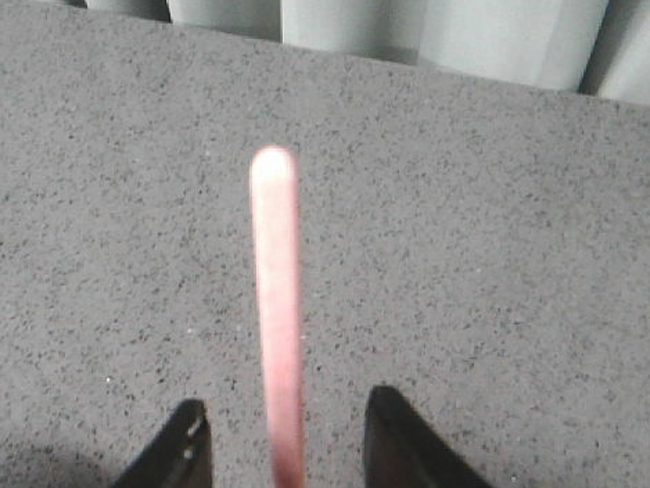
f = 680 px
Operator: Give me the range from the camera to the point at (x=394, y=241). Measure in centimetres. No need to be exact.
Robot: 35 centimetres
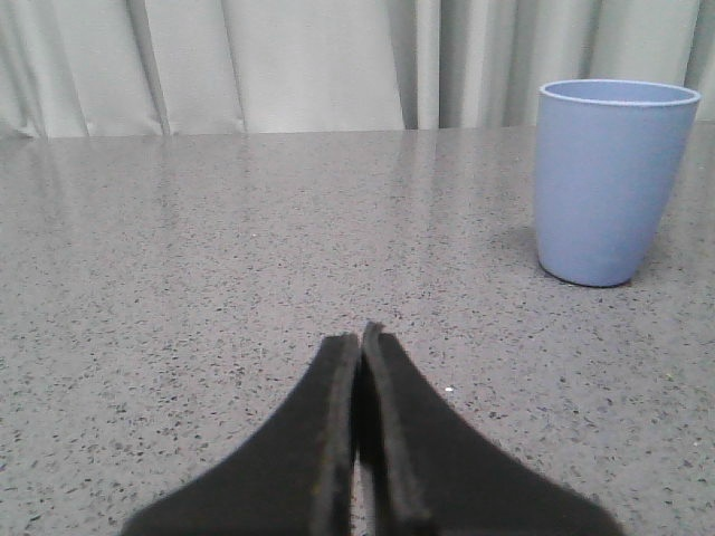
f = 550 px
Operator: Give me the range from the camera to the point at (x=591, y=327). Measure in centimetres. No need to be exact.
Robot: 28 centimetres
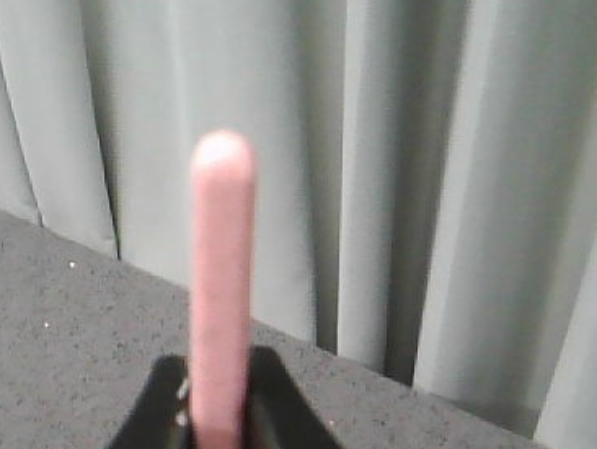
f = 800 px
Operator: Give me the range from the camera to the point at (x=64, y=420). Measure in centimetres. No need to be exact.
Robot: 53 centimetres
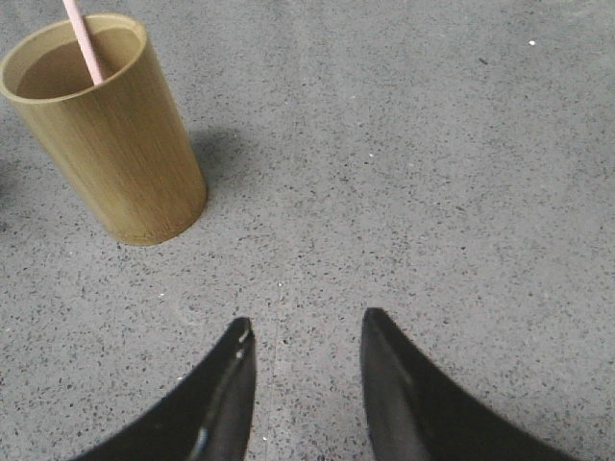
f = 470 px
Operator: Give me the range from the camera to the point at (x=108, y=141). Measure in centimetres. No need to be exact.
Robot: 26 centimetres
